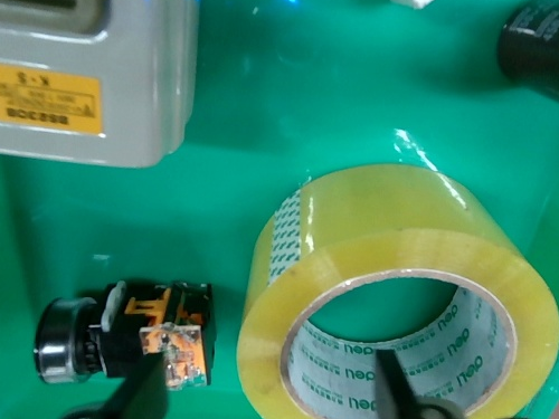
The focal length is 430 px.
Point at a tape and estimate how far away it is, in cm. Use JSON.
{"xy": [368, 225], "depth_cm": 13.3}
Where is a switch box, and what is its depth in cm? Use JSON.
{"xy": [67, 27], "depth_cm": 9.5}
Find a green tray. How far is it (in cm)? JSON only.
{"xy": [325, 77], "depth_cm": 15.2}
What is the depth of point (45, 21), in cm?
9.4
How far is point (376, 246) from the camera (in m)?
0.130
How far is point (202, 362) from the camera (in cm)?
17.8
